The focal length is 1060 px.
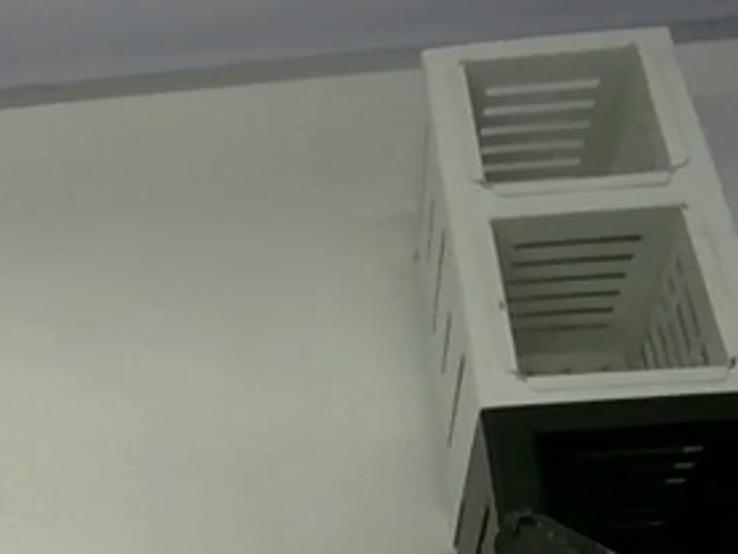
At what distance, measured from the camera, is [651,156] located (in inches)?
18.53

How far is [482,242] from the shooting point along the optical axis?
430mm

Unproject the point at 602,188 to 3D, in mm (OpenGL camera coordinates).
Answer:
(90, 33, -446)

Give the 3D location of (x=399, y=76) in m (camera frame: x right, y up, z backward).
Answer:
(0.016, 0.121, -0.674)

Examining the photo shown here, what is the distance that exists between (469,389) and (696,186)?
0.12 metres

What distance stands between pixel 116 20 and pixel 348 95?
15.6 cm

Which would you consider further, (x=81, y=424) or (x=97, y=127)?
(x=97, y=127)

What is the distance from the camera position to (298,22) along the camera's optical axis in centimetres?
68.9

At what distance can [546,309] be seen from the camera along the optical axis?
49.1 centimetres

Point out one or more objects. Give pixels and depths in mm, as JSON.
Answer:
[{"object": "containers", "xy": [605, 290], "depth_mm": 481}]

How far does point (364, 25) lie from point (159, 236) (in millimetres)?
202

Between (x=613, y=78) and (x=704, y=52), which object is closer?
(x=613, y=78)

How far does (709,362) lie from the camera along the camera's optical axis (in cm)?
41.1

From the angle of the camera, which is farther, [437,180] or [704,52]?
[704,52]

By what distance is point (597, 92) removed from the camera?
514 millimetres

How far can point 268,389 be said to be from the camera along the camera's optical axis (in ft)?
1.77

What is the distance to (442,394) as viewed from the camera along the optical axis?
494 millimetres

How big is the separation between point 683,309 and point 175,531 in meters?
0.24
